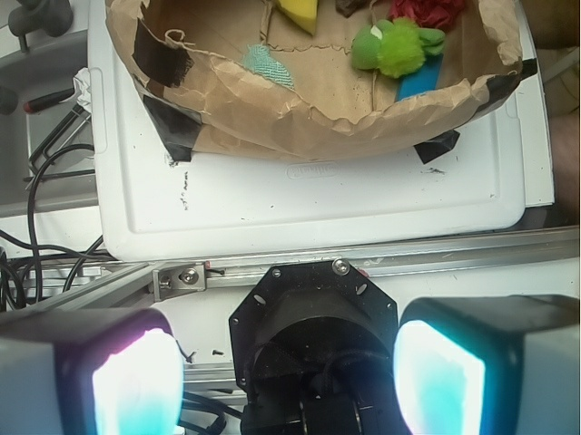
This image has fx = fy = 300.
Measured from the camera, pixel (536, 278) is 0.271 meters away.
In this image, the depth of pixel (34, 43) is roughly 0.297 meters.
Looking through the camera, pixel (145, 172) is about 0.280 meters away.
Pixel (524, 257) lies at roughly 0.270 meters from the camera.
